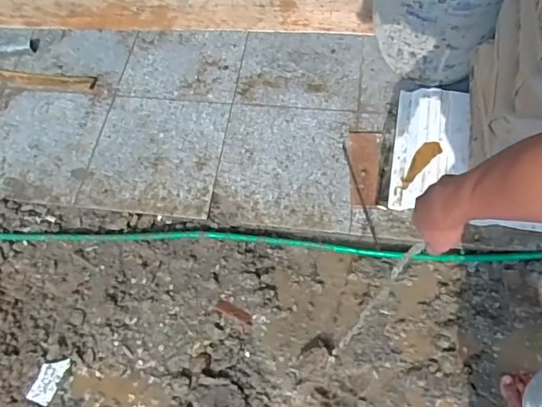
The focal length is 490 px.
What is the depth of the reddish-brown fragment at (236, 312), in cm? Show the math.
Endpoints: (216, 303), (251, 320)
Physical span ~ 10.2 cm
Span in pixels = sqrt((251 - 216)**2 + (320 - 303)**2) = 39 px
Distance from the camera = focal length * physical span / span in pixels = 490 * 10.2 / 39 = 128.2 cm
